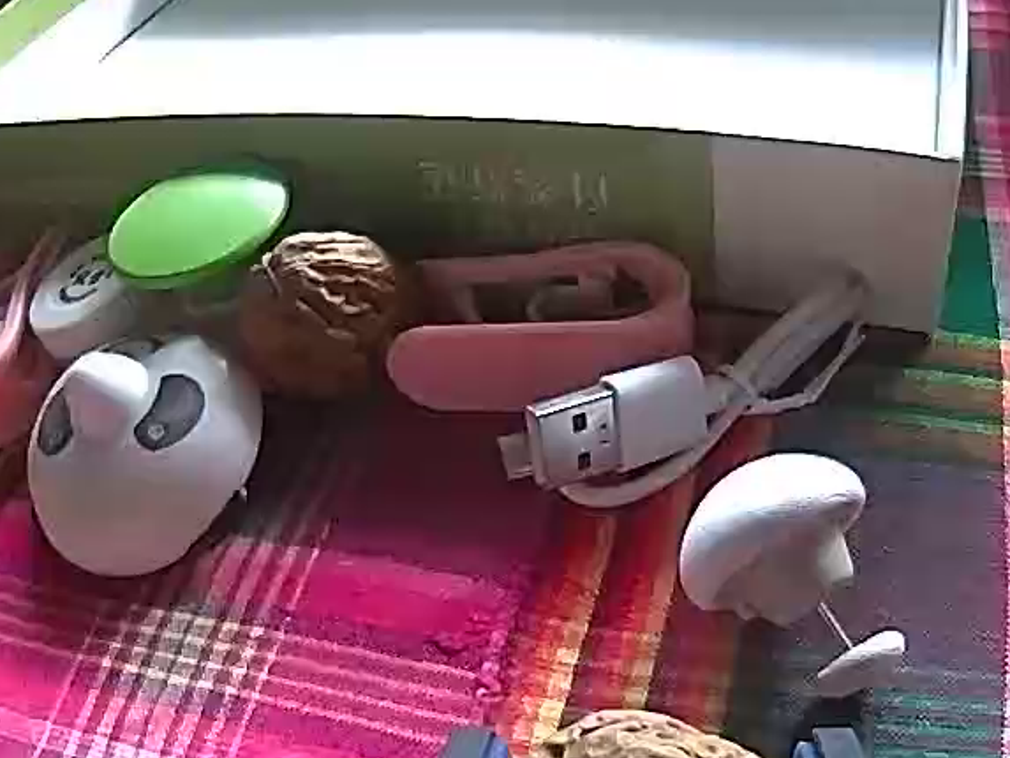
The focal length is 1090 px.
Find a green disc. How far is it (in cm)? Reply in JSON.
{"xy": [184, 231], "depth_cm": 16.3}
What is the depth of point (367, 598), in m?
0.152
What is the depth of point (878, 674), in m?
0.131
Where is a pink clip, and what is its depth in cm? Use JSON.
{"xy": [536, 351], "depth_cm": 16.1}
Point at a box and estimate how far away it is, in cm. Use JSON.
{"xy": [712, 57], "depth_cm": 23.8}
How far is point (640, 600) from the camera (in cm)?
14.8
